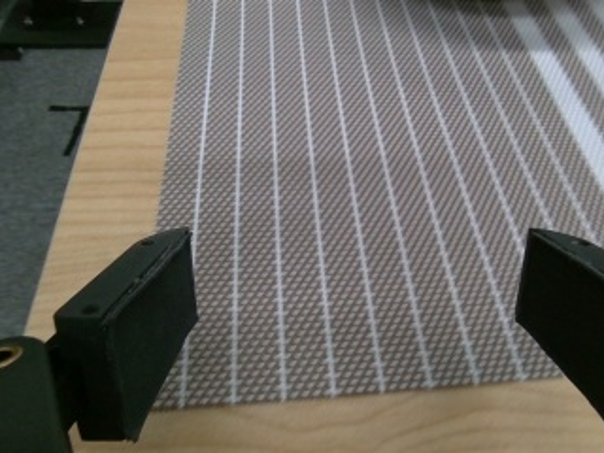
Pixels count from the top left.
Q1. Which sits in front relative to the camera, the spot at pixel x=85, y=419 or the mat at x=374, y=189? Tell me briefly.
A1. The spot at pixel x=85, y=419, it seems.

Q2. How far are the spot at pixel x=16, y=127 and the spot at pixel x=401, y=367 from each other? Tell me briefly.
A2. Somewhere around 117.3 cm.

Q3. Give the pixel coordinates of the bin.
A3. I can't find the bin in this picture.

